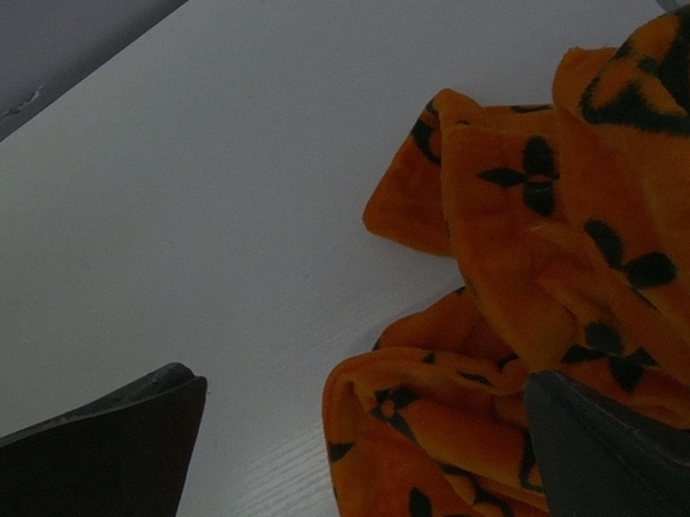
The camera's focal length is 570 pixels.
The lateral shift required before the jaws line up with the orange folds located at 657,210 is 0.103 m to the right.
